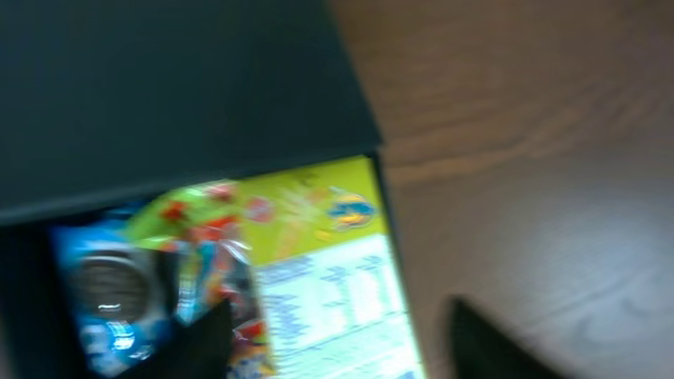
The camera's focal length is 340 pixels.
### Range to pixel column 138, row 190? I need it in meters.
Looks like 0.160 meters.

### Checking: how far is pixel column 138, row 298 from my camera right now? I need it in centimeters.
About 19.6 centimeters from the camera.

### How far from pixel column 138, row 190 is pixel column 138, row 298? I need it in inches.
Estimated: 3.0 inches.

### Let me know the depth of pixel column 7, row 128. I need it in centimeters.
Maybe 15.6 centimeters.

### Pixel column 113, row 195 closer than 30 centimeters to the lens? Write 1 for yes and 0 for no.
1

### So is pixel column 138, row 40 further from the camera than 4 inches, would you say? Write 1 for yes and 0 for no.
1

